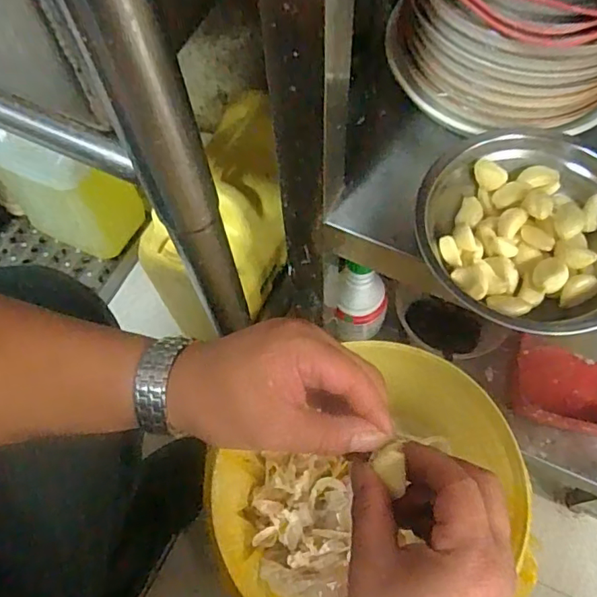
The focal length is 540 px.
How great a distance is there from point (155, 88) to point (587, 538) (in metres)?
0.792

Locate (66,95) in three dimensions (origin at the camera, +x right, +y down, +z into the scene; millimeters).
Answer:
(-146, -125, 372)

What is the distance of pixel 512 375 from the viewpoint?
67.2cm

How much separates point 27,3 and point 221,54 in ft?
1.510

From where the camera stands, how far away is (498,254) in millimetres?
384

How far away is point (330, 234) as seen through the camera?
0.434 m

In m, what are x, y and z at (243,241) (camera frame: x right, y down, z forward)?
(-0.060, -0.059, 0.620)

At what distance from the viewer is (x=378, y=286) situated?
2.001 feet

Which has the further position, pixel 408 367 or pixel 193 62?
pixel 193 62

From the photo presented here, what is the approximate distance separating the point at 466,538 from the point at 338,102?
0.868 ft

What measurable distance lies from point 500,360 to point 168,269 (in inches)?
17.04

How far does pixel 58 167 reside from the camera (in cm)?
78.0

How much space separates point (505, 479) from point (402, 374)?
5.54 inches

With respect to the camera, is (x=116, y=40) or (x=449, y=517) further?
(x=116, y=40)

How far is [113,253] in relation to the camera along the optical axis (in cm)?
96.1

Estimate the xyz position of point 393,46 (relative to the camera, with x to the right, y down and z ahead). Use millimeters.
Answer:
(74, -189, 438)

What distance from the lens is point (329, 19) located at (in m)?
0.300

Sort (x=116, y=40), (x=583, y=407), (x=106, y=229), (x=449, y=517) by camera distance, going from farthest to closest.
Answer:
(x=106, y=229)
(x=583, y=407)
(x=116, y=40)
(x=449, y=517)

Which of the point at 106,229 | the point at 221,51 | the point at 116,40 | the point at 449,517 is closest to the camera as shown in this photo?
the point at 449,517

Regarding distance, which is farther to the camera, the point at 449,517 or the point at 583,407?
the point at 583,407

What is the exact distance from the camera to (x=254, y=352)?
11.17 inches

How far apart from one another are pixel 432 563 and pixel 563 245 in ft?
0.833

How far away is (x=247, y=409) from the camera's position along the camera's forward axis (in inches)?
11.05
